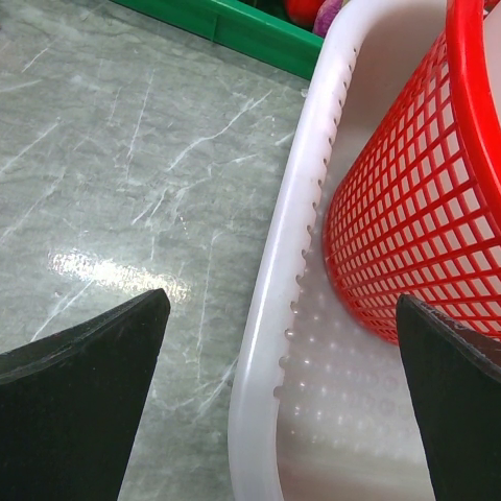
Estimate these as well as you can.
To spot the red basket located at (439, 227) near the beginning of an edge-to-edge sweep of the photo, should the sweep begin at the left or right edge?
right

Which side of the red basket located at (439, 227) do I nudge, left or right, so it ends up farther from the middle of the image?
left

